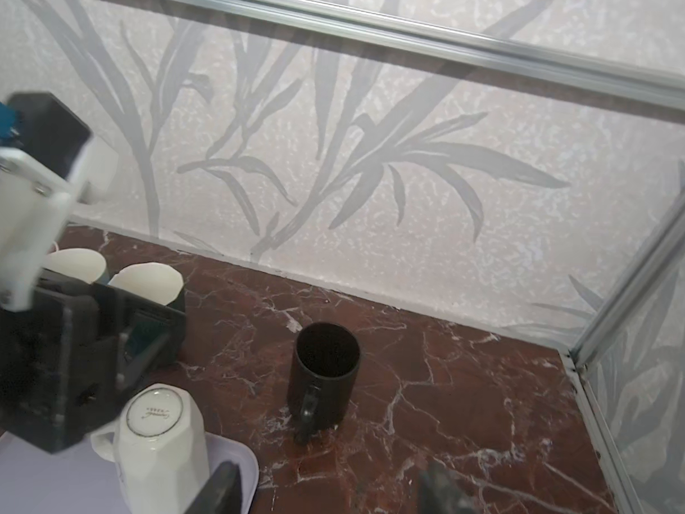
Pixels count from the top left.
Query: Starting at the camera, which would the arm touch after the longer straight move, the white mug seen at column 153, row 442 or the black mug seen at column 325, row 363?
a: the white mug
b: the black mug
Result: b
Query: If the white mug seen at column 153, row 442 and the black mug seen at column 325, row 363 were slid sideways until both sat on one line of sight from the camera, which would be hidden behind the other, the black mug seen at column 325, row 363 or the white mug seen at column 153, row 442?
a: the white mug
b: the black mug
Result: b
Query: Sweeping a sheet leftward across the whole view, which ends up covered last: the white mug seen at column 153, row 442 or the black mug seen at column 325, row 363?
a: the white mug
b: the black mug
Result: a
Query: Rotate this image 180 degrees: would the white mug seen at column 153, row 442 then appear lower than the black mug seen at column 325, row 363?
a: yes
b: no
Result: b
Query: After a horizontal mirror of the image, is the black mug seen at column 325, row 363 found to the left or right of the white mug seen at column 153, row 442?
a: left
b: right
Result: a
